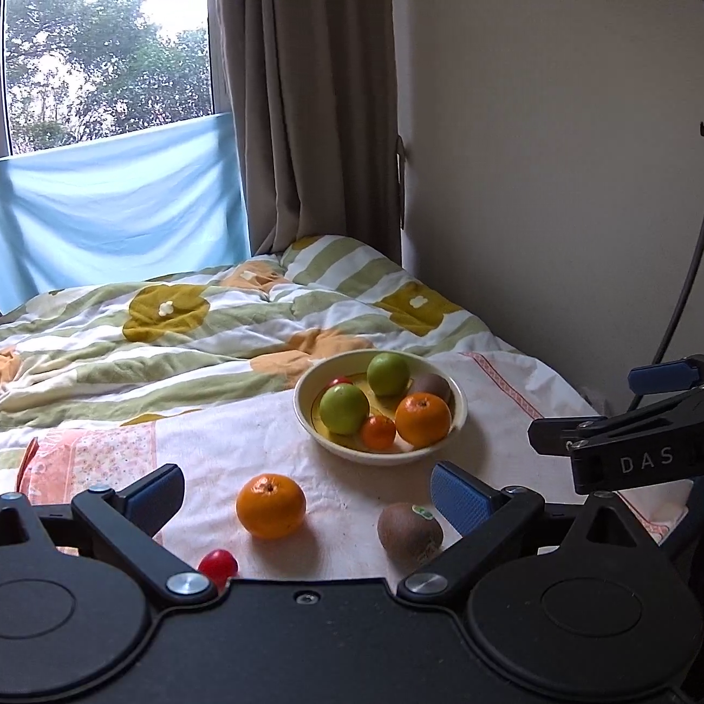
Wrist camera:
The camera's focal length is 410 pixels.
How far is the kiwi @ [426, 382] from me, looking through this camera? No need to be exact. 455 mm
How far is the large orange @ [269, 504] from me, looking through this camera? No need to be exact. 323 mm
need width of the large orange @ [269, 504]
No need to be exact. 60 mm
